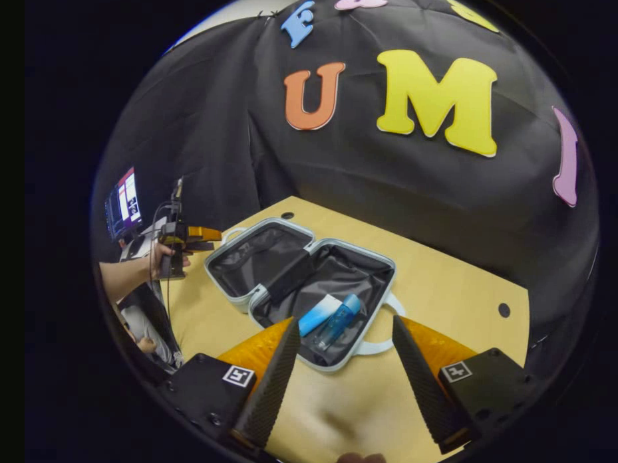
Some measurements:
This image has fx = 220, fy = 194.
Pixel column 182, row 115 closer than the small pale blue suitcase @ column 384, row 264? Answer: no
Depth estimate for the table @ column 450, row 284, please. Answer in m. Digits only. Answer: 0.481
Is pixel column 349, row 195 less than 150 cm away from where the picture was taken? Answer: yes
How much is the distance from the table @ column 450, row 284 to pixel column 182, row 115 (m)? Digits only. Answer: 1.154
